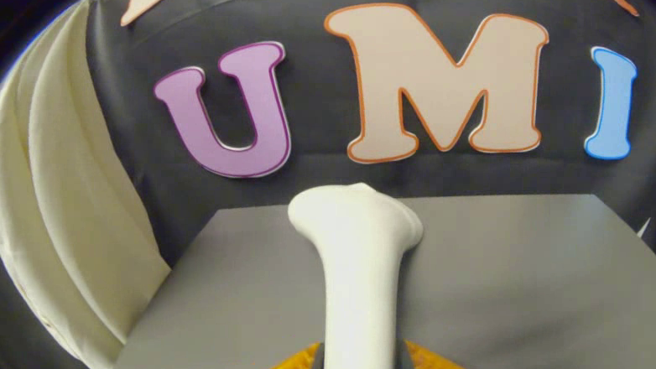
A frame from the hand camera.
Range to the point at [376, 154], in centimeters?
About 42.7 centimeters.
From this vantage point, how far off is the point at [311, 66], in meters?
About 0.366 meters from the camera.
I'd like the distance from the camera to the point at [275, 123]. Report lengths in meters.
It's roughly 0.427 meters from the lens.
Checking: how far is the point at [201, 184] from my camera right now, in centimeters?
Depth: 52.6 centimeters.
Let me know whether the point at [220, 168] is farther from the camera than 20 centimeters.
yep
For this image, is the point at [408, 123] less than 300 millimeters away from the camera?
nope
